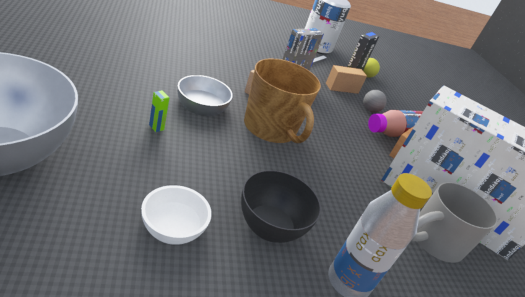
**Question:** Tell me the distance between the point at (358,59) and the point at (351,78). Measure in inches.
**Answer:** Roughly 2 inches.

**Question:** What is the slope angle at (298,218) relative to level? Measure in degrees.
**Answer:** Roughly 55 degrees.

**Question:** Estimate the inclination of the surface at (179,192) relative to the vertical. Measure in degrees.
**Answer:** Roughly 12 degrees.

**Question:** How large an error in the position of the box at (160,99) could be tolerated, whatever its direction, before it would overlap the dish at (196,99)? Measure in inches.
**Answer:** Roughly 2 inches.

